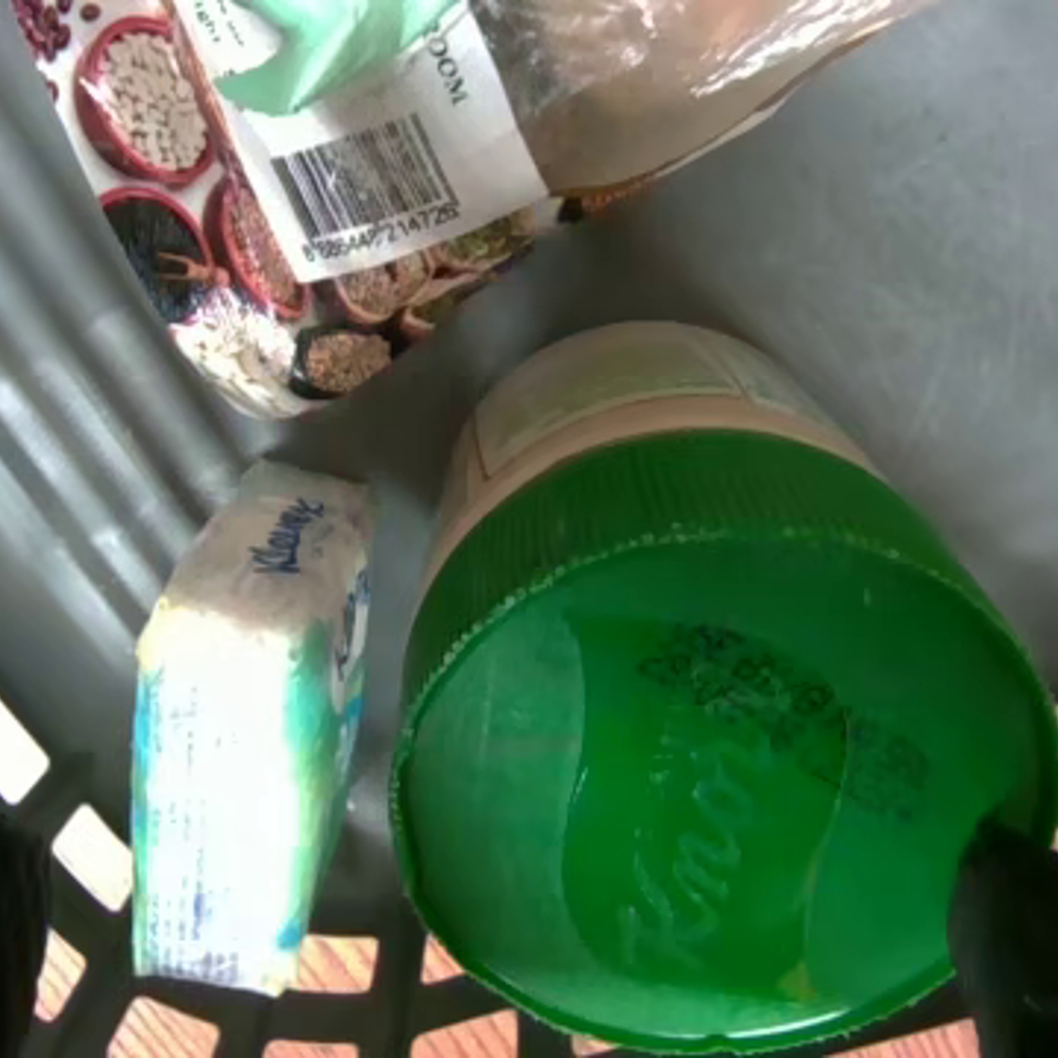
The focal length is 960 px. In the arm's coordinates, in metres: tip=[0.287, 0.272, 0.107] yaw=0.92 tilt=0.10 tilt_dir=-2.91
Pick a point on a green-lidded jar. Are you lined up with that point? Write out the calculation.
Green-lidded jar: at (733, 718)
Spot straight below the gripper: (485, 832)
Gap right in the picture ~ 0.025 m
Gap up in the picture ~ 0.015 m
Picture right, in the arm's axes = (cos(yaw), sin(yaw)) = (cos(0.92), sin(0.92)) = (0.606, 0.796)
Picture up, in the arm's axes = (-sin(yaw), cos(yaw)) = (-0.796, 0.606)
Move = gap right * picture right + gap up * picture up = 0.025 * (0.606, 0.796) + 0.015 * (-0.796, 0.606) = (0.003, 0.029) m
Target = tip + move = (0.287, 0.272) + (0.003, 0.029) = (0.290, 0.301) m
Distance to move = sqrt(0.003**2 + 0.029**2) = 0.029 m
Lined up (within 0.02 m)? 0.029 >= 0.02, so no
